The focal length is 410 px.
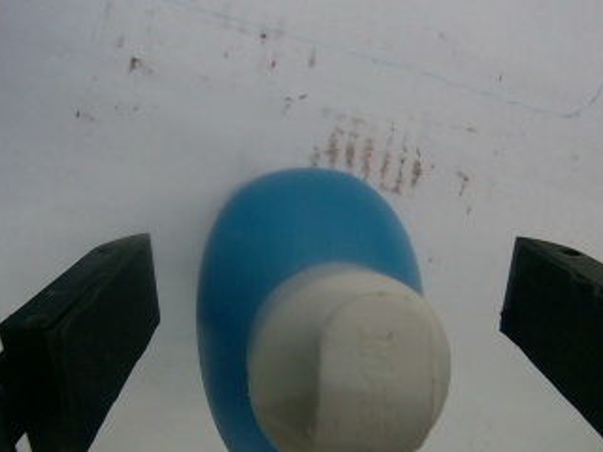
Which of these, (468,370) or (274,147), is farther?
(468,370)

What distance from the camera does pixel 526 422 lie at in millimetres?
290

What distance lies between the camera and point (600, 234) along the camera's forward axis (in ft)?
0.953

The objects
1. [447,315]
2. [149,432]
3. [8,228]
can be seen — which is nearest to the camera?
[8,228]

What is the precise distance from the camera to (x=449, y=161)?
0.267 m

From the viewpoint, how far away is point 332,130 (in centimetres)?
25.2

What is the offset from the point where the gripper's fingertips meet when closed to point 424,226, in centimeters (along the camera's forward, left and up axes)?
(15.3, -7.3, 0.7)

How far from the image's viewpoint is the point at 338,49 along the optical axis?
25.0 cm

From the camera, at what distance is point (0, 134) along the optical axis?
21.9 centimetres

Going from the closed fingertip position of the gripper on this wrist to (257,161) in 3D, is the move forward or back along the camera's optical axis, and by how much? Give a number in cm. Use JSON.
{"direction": "forward", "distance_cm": 13.1}

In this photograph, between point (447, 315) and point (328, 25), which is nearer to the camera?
point (328, 25)

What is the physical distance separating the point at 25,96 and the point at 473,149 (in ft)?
0.887

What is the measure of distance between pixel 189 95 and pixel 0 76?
0.101 m

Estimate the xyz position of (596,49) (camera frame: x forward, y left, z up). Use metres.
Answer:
(0.281, -0.200, 0.119)

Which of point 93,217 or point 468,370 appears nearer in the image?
point 93,217

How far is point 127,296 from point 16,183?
0.627 ft

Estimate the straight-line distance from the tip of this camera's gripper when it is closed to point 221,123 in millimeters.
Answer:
153

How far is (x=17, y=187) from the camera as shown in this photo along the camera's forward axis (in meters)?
0.222

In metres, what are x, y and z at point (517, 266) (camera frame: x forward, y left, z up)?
(0.092, -0.048, -0.009)

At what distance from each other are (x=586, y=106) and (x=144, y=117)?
29.0 cm

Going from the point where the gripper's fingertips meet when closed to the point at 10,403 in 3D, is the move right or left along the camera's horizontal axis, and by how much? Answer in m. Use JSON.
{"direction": "left", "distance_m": 0.049}

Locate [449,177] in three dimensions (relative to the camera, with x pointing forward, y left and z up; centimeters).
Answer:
(26.8, -9.6, 3.1)

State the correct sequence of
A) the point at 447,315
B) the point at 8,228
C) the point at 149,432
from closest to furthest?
the point at 8,228 < the point at 149,432 < the point at 447,315

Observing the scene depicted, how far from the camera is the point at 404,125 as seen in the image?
260 mm

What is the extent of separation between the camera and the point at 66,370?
6.0 centimetres

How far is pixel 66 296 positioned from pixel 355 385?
0.048m

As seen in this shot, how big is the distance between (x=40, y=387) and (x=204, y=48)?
0.716ft
